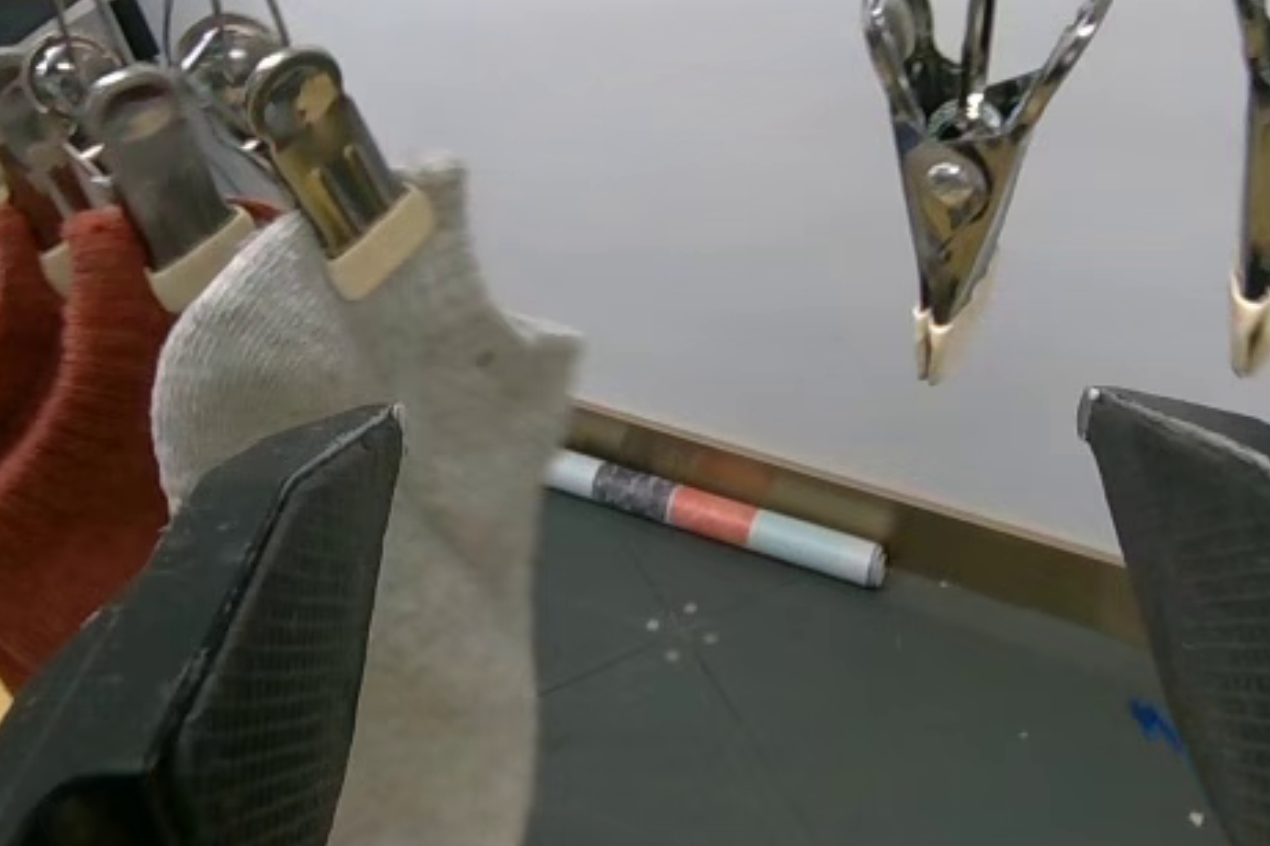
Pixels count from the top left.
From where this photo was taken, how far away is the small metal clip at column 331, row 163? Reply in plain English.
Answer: The depth is 187mm.
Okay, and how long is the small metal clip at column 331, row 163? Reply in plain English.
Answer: It's about 33mm long.
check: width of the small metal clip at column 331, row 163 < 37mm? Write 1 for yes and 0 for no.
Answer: 1
